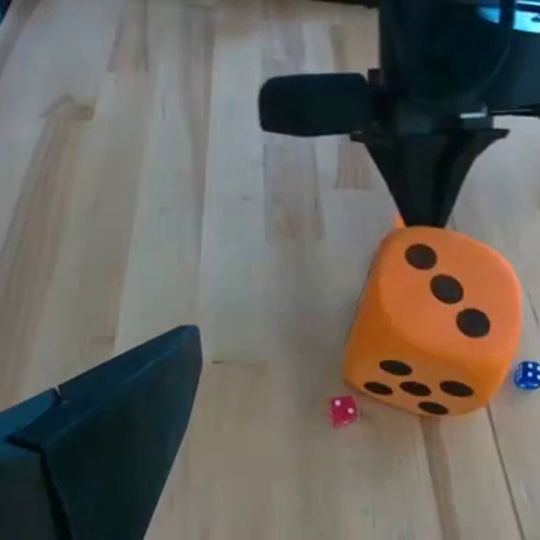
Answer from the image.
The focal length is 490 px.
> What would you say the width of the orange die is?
Just about 0.080 m.
